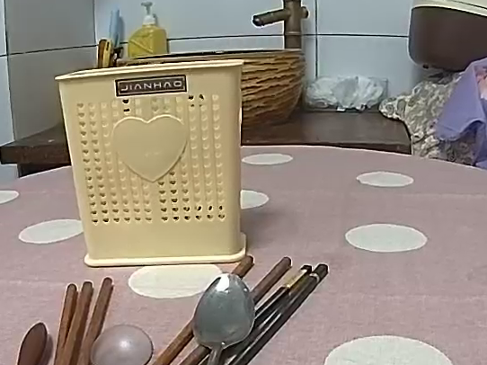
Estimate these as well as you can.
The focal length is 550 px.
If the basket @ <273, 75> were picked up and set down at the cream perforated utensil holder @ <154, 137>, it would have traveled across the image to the left.
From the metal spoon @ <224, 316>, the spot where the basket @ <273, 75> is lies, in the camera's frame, 29 millimeters right, 324 millimeters up and 682 millimeters forward.
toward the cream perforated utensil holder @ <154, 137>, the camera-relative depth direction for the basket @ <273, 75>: closer
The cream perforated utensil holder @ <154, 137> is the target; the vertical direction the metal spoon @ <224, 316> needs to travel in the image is up.
